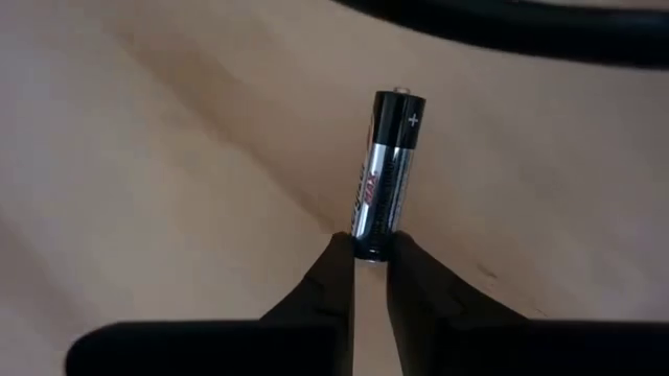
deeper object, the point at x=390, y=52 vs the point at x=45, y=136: the point at x=45, y=136
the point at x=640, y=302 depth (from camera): 11.7 cm
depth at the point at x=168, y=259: 14.7 cm
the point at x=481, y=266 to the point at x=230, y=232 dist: 10.0 cm
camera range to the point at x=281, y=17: 12.6 cm
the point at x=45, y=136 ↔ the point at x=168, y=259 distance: 7.9 cm
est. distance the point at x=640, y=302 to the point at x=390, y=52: 12.4 cm
